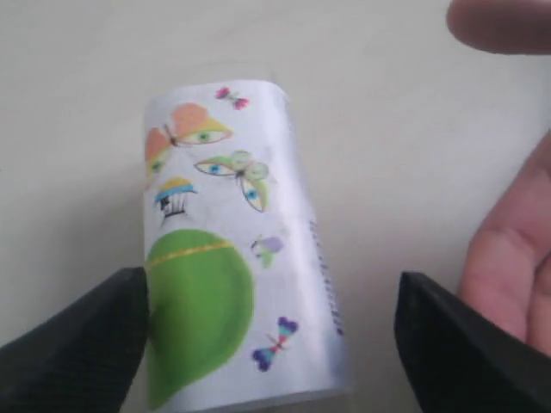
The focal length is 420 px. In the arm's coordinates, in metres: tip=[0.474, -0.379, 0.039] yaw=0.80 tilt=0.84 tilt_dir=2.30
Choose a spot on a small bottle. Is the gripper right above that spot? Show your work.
Small bottle: pixel (233, 249)
Where the gripper would land: (279, 300)
Error right in the picture ~ -0.014 m
Error up in the picture ~ 0.014 m
Picture right, in the arm's axes = (cos(yaw), sin(yaw)) = (cos(0.80), sin(0.80)) = (0.697, 0.717)
Picture up, in the arm's axes = (-sin(yaw), cos(yaw)) = (-0.717, 0.697)
Move = error right * picture right + error up * picture up = -0.014 * (0.697, 0.717) + 0.014 * (-0.717, 0.697) = (-0.020, 0.000) m
Target = tip + move = (0.474, -0.379) + (-0.020, 0.000) = (0.454, -0.379) m
Length of the move = sqrt((-0.020)**2 + 0.000**2) = 0.02000 m
Lined up (within 0.02 m)? 0.02000 >= 0.02, so no
